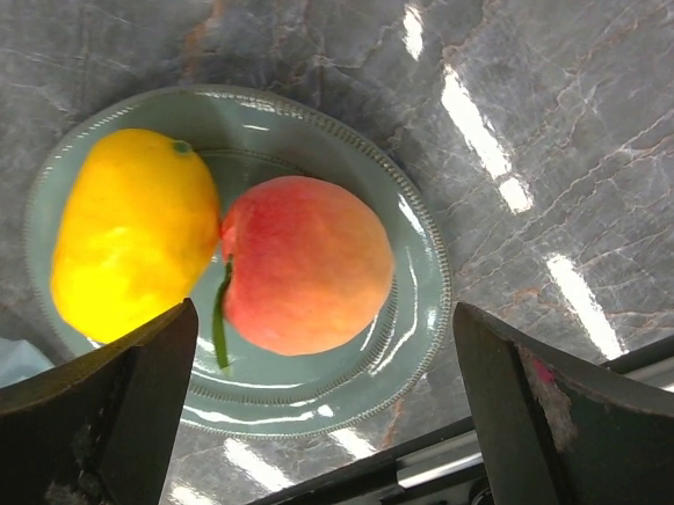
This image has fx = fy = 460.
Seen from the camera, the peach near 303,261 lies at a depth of 15.5 centimeters.
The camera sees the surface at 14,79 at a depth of 20.1 centimeters.
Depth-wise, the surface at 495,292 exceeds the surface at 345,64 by 5.9 centimeters.
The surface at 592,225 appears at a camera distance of 22.5 centimeters.
